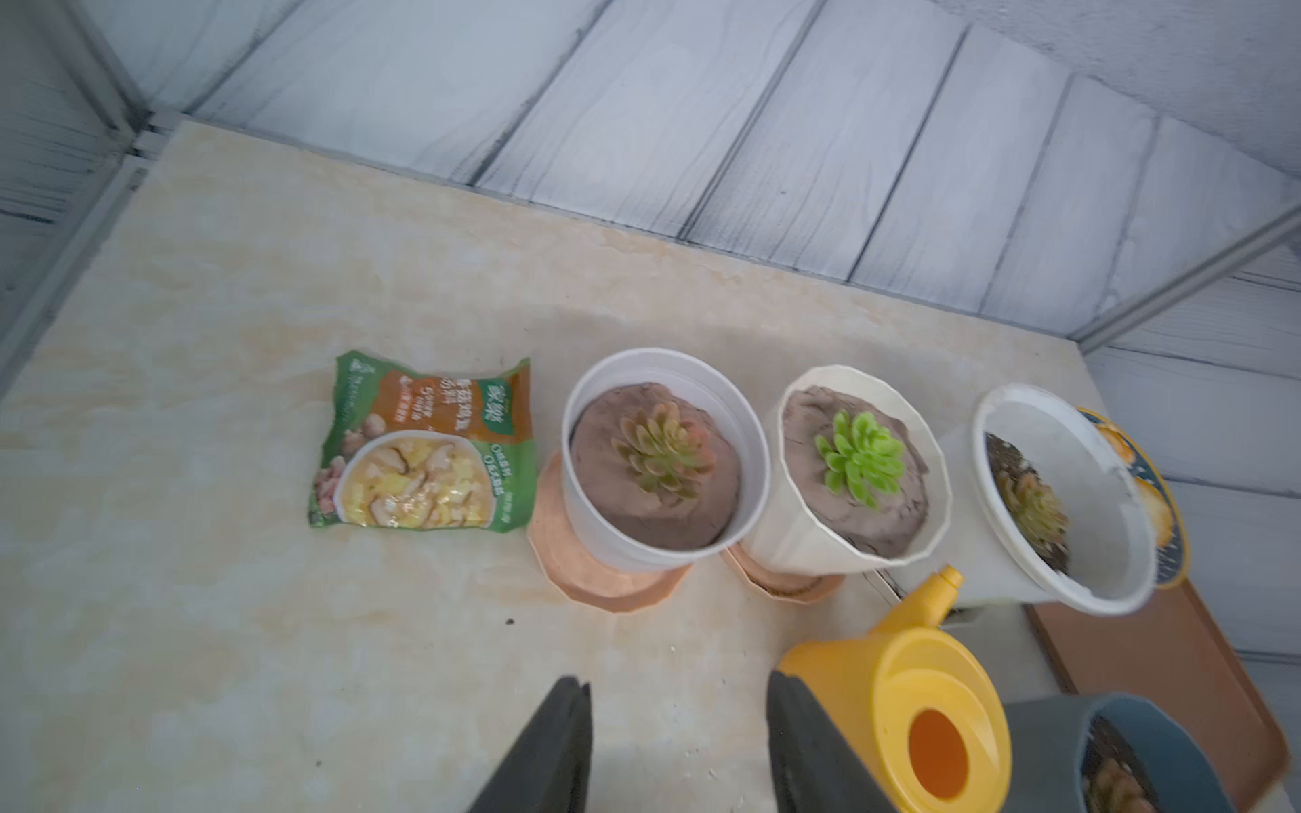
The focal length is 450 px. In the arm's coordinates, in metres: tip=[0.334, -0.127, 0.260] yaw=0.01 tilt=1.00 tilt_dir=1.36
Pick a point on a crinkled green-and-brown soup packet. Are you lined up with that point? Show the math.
Crinkled green-and-brown soup packet: at (427, 450)
Going straight down, the gripper lands at: (543, 689)
Error right in the image ≈ -0.102 m
Error up in the image ≈ 0.143 m
Image right, in the arm's axes = (cos(yaw), sin(yaw)) = (cos(0.01), sin(0.01)) = (1.000, 0.010)
Image up, in the arm's axes = (-sin(yaw), cos(yaw)) = (-0.010, 1.000)
Move = error right × image right + error up × image up = -0.102 × (1.000, 0.010) + 0.143 × (-0.010, 1.000) = (-0.103, 0.142) m
New position = tip + move = (0.334, -0.127) + (-0.103, 0.142) = (0.231, 0.015) m
Distance to move = √((-0.103)² + 0.142²) = 0.175 m
Lined up (within 0.02 m)? 0.175 ≥ 0.02, so no
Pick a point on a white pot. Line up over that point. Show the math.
White pot: at (671, 368)
Going straight down, the gripper lands at: (543, 689)
Error right in the image ≈ 0.052 m
Error up in the image ≈ 0.182 m
Image right, in the arm's axes = (cos(yaw), sin(yaw)) = (cos(0.01), sin(0.01)) = (1.000, 0.010)
Image up, in the arm's axes = (-sin(yaw), cos(yaw)) = (-0.010, 1.000)
Move = error right × image right + error up × image up = 0.052 × (1.000, 0.010) + 0.182 × (-0.010, 1.000) = (0.050, 0.183) m
New position = tip + move = (0.334, -0.127) + (0.050, 0.183) = (0.384, 0.056) m
Distance to move = √(0.050² + 0.183²) = 0.190 m
Lined up to begin with (within 0.02 m)? 0.190 ≥ 0.02, so no
